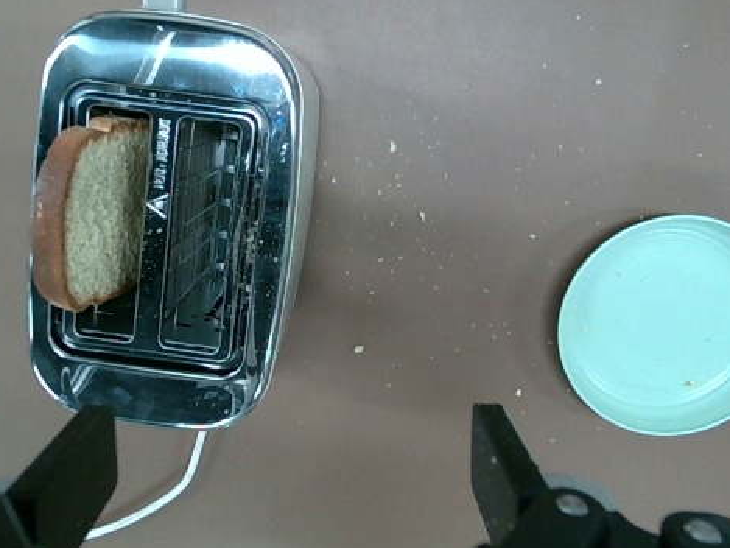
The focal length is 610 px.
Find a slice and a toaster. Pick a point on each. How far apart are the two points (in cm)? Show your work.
Slice: at (87, 214), depth ≈ 31.7 cm
Toaster: at (178, 352), depth ≈ 35.8 cm
Difference across the image ≈ 9.2 cm
Depth difference = 35.8 − 31.7 = 4.1 cm
Straight-line distance = √(difference across the image² + depth difference²) = √(9.2² + 4.1²) = 10.1 cm
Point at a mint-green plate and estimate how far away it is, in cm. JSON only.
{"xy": [676, 313], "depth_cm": 52.8}
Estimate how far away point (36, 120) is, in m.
0.52
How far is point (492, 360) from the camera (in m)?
0.55
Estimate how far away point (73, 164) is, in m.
0.30
